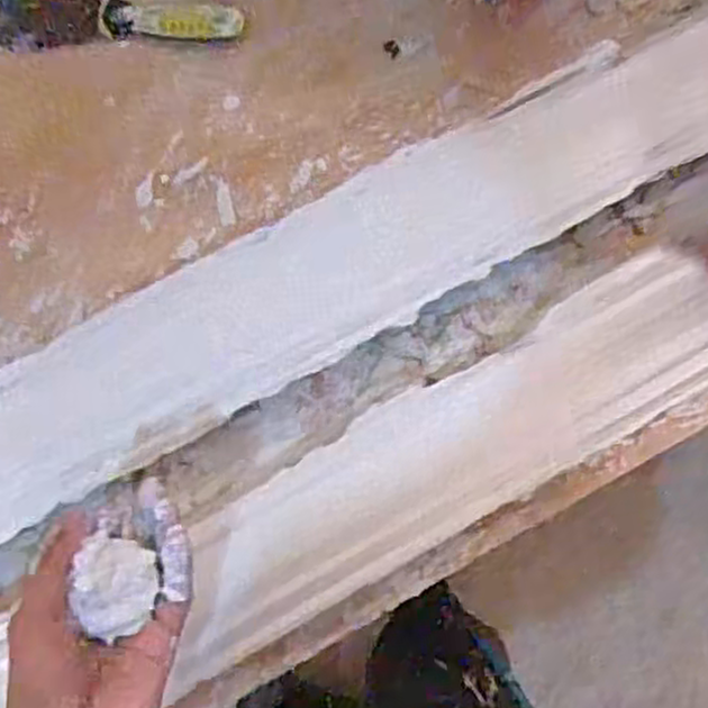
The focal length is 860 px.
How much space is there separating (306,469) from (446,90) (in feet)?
1.073

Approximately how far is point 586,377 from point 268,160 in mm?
286

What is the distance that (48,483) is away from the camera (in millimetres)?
559

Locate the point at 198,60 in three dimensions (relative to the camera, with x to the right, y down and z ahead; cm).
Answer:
(-11.8, -22.3, 65.8)

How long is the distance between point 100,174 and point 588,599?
1177 mm

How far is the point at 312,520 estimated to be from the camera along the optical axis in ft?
1.835

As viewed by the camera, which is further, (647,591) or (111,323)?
(647,591)

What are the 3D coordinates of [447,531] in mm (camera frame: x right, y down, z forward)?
(63, 119, 572)

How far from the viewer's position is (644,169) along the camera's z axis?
2.080 ft

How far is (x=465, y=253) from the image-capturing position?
607 millimetres

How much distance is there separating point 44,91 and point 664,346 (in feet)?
1.606

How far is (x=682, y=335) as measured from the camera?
1.912ft

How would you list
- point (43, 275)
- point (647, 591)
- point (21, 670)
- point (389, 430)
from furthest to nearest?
point (647, 591) > point (43, 275) > point (389, 430) > point (21, 670)

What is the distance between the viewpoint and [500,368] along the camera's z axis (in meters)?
0.571

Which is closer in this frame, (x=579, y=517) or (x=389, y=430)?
(x=389, y=430)

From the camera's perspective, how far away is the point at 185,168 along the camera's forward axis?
655 mm

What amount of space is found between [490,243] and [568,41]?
0.643 feet

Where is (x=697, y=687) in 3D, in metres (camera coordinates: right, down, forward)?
(0.562, 0.546, 1.399)

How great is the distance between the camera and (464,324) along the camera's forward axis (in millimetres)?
635

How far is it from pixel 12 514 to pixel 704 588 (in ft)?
4.068

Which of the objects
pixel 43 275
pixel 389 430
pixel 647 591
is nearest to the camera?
pixel 389 430

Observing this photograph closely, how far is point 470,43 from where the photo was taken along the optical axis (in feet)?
2.255

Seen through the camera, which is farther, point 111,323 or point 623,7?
point 623,7
